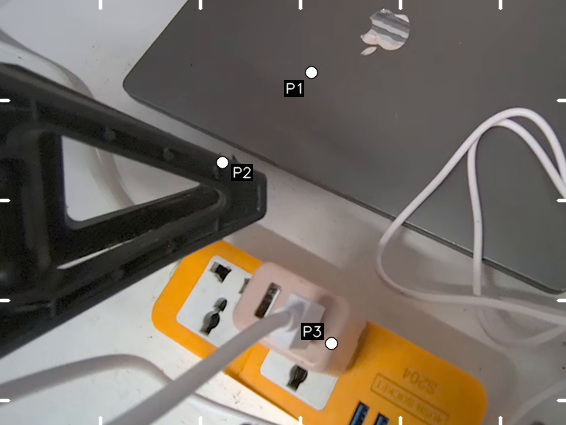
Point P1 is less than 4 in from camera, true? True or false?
false
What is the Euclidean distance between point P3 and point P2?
2.6 in
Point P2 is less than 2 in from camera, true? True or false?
false
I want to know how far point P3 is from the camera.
5.5 in
